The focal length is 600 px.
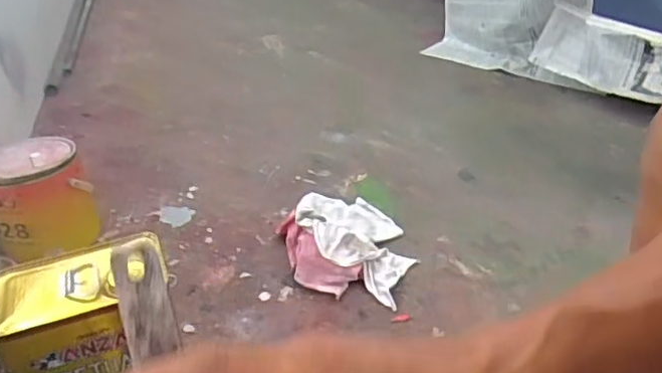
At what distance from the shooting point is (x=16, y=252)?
106.3 cm

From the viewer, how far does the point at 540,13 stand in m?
1.56

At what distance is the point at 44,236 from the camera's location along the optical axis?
103.9 centimetres

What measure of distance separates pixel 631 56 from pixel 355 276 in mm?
893

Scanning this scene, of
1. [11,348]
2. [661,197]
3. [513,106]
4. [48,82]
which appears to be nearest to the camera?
[661,197]

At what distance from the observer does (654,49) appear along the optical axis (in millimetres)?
1321

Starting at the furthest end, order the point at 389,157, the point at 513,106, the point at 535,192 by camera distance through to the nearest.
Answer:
the point at 513,106, the point at 389,157, the point at 535,192

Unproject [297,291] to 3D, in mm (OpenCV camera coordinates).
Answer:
(-52, 165, 960)

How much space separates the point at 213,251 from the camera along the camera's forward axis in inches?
41.97

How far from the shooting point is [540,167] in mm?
1258

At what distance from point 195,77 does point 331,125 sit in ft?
1.51

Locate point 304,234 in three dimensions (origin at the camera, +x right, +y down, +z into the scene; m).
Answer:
(-0.042, 0.079, 1.000)

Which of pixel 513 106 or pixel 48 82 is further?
pixel 48 82

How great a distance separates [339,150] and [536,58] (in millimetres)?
654

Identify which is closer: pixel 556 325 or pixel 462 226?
pixel 556 325

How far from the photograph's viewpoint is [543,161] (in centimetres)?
127.6

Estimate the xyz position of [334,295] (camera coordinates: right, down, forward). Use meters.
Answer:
(0.006, 0.169, 0.943)

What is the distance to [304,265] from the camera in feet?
3.16

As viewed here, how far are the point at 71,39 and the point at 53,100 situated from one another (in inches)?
19.39

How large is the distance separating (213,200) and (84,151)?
15.17 inches

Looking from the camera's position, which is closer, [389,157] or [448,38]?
[389,157]

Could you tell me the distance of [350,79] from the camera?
167.5 cm

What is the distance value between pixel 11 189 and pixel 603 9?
1.28m
